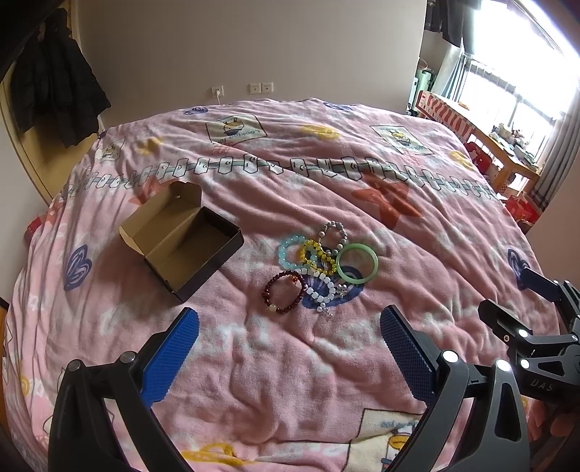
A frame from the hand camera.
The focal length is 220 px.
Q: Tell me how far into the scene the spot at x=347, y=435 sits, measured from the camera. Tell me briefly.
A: In camera coordinates, the spot at x=347, y=435 has a depth of 0.212 metres.
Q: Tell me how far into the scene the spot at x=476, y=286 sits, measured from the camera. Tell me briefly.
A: In camera coordinates, the spot at x=476, y=286 has a depth of 0.328 metres.
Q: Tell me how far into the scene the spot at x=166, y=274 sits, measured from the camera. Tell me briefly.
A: In camera coordinates, the spot at x=166, y=274 has a depth of 0.349 metres.
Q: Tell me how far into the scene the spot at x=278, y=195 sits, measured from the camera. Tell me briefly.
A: In camera coordinates, the spot at x=278, y=195 has a depth of 0.428 metres.
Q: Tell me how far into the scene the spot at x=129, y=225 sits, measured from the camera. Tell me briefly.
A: In camera coordinates, the spot at x=129, y=225 has a depth of 0.374 metres.
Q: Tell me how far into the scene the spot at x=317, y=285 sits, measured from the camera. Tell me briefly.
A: In camera coordinates, the spot at x=317, y=285 has a depth of 0.346 metres.
